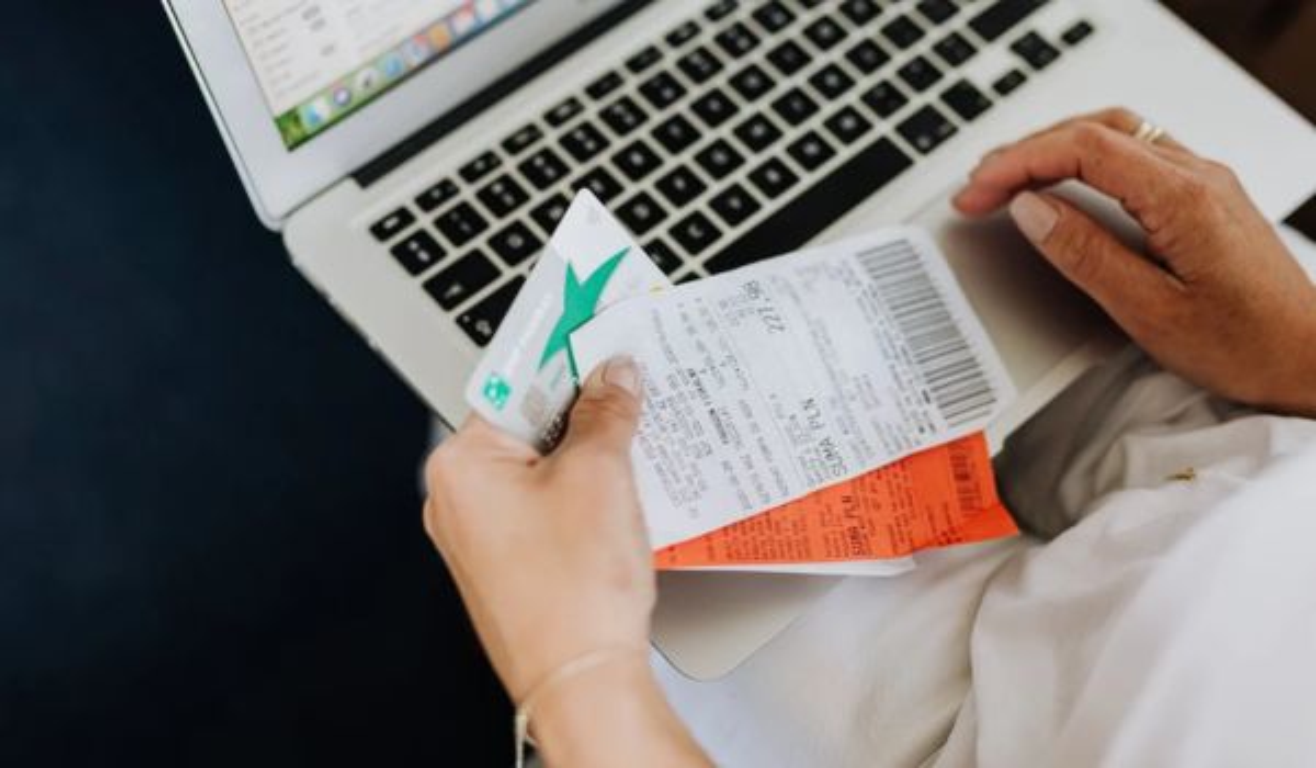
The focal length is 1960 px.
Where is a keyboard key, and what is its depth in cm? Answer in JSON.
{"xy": [814, 207], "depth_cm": 78.2}
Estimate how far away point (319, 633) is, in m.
1.002
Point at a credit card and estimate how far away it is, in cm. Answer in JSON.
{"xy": [551, 317], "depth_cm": 65.4}
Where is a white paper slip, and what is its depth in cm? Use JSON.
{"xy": [797, 378], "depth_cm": 71.5}
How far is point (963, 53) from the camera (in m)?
0.829
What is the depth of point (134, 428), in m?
0.837
